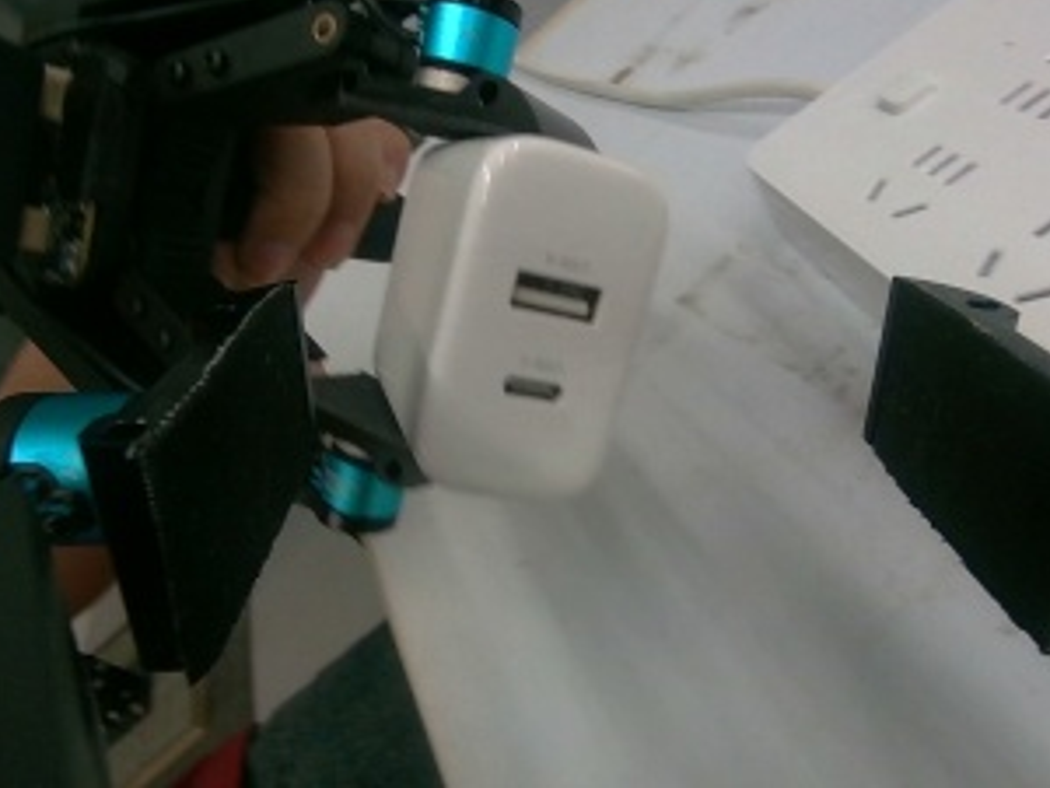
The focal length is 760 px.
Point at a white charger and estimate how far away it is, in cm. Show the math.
Position in the image: (533, 218)
Endpoints: (464, 485), (556, 140)
Size in the image = sqrt((556 - 464)**2 + (485 - 140)**2) = 357 px
True size ~ 6.0 cm
Distance = focal length * true size / size in the image = 760 * 6.0 / 357 = 12.8 cm
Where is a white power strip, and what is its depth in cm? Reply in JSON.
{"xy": [1030, 166], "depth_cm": 17.2}
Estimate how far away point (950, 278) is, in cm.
16.7
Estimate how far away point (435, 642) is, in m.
0.231
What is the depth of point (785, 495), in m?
0.192
